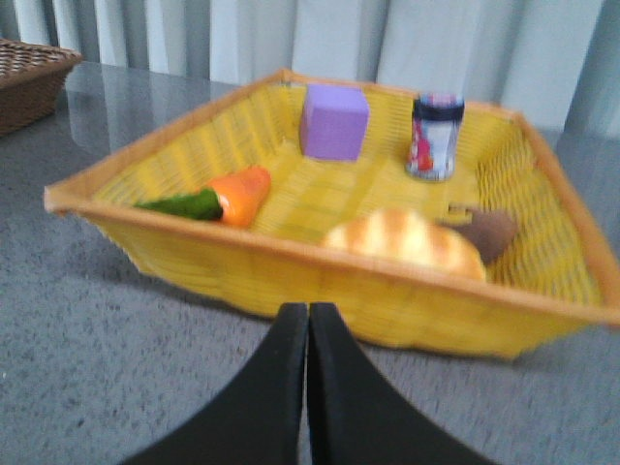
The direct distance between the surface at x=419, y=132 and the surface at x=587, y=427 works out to 11.4 in.
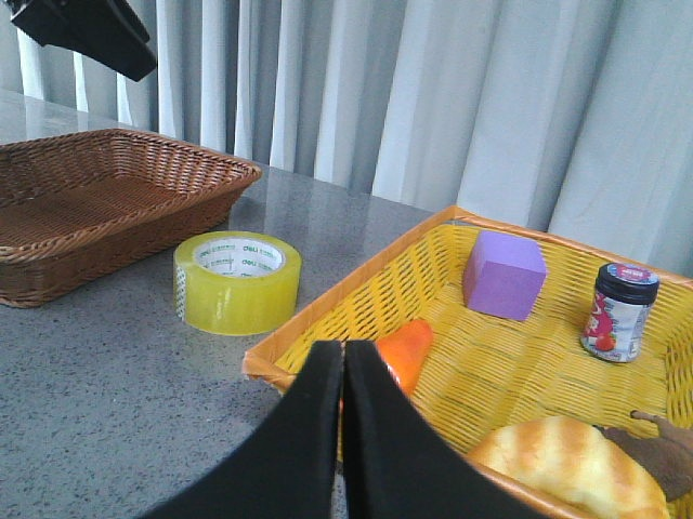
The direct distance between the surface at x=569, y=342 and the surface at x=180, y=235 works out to 15.8 in.
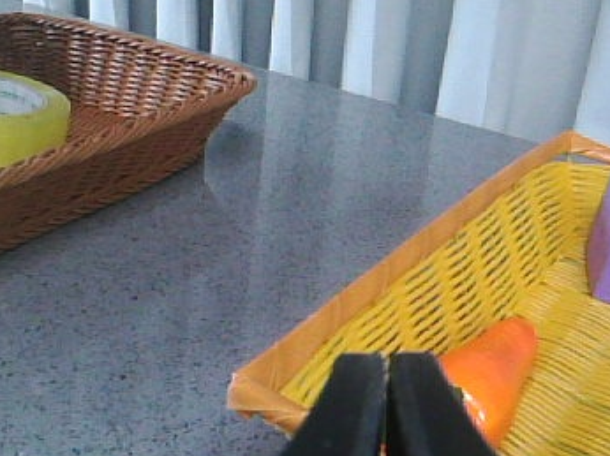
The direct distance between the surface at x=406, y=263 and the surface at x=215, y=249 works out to 6.9 in.
